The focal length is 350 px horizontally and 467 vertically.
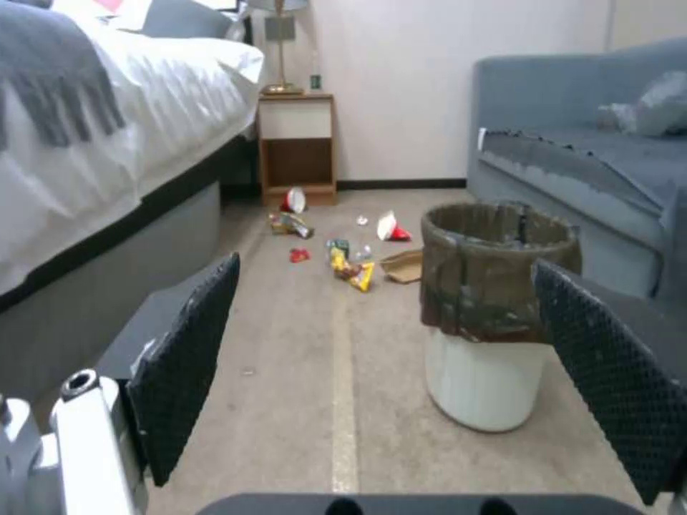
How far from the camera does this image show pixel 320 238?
1.405 meters

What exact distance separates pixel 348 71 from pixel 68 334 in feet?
5.329

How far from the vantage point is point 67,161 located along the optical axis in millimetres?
567

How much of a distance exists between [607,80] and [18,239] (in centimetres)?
222.1

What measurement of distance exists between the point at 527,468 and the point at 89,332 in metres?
0.871

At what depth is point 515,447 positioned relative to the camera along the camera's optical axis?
0.558m

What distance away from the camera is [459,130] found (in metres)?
2.022

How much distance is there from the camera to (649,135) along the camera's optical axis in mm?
1268

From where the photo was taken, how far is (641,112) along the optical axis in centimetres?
125.7

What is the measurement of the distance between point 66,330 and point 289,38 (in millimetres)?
1571

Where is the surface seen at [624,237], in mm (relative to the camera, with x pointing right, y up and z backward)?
(667, 42, -823)

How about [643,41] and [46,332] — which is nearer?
[46,332]

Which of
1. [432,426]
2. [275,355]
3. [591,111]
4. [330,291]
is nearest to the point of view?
[432,426]

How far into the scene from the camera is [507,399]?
1.786 feet

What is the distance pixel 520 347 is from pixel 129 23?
2041mm

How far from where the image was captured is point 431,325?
594 mm

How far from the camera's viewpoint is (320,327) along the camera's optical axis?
86.7cm

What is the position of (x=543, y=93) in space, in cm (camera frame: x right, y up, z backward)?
(104.8, 65.9, -181.6)

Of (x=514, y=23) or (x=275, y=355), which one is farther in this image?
(x=514, y=23)

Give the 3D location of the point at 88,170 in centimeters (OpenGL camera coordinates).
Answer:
(-44.9, 12.1, -61.3)

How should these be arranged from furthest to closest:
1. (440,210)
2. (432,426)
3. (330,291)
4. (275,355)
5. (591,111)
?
(591,111)
(330,291)
(275,355)
(440,210)
(432,426)

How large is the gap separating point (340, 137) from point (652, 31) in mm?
1536

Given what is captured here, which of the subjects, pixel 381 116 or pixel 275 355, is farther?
pixel 381 116
